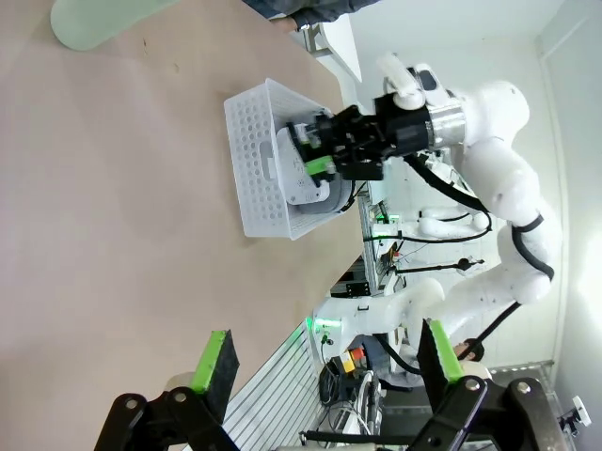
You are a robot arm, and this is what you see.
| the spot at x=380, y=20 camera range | 273.8 cm |
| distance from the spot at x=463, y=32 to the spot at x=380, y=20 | 85.6 cm |
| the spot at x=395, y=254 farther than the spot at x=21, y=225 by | 227.0 cm |
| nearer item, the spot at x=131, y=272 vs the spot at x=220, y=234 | The spot at x=131, y=272 |
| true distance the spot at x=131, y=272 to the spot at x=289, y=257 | 33.8 cm |
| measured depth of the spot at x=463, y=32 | 271.0 cm |
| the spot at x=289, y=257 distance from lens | 59.5 cm |
